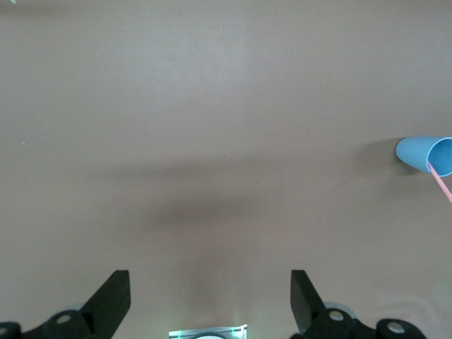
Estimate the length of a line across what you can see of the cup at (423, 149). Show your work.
Actual size ≈ 7.2 cm
Edge pixels: (423, 136), (423, 171)
Apparent size = 171 − 136 = 35 px
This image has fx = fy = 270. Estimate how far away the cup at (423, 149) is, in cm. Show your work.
Distance = focal length × actual size ÷ apparent size = 270 × 7.2 ÷ 35 = 55.5 cm
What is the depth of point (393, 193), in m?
0.64
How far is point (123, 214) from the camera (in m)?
0.58
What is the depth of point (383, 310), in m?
0.73
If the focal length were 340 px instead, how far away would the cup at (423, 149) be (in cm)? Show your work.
Distance = focal length × actual size ÷ apparent size = 340 × 7.2 ÷ 35 = 69.9 cm
